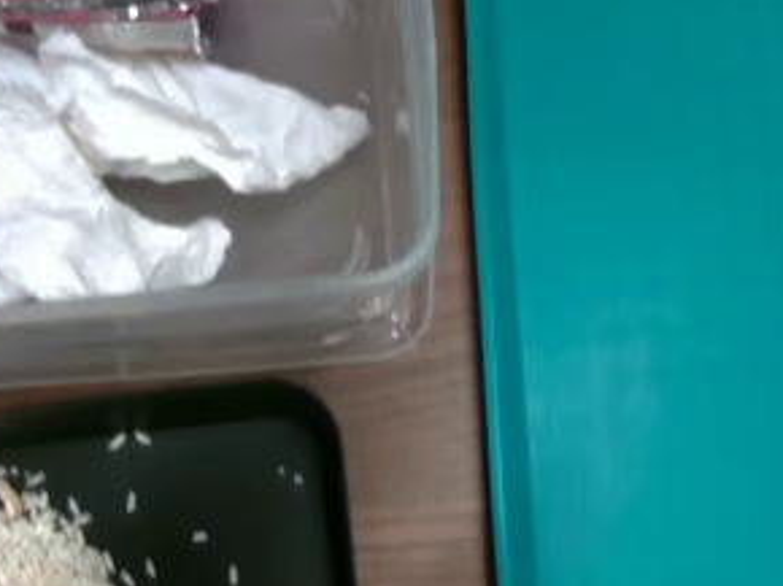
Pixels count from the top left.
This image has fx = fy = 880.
> Hooking the black tray at pixel column 236, row 476 and towing it rightward across the picture would take it which way, toward the centre or away from the centre?
toward the centre
> Which side edge of the image is the black tray at pixel column 236, row 476 not close to, right or left?
right
